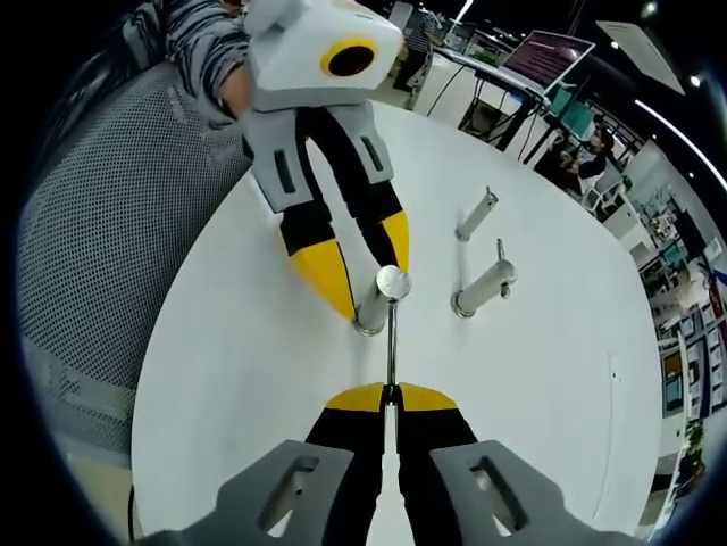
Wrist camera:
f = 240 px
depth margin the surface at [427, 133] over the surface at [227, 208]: 7 in
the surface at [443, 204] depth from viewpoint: 11 in
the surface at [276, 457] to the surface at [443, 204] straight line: 11 in
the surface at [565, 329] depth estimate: 9 in
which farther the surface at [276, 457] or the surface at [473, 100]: The surface at [473, 100]
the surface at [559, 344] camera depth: 9 in
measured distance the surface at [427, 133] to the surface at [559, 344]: 15 in
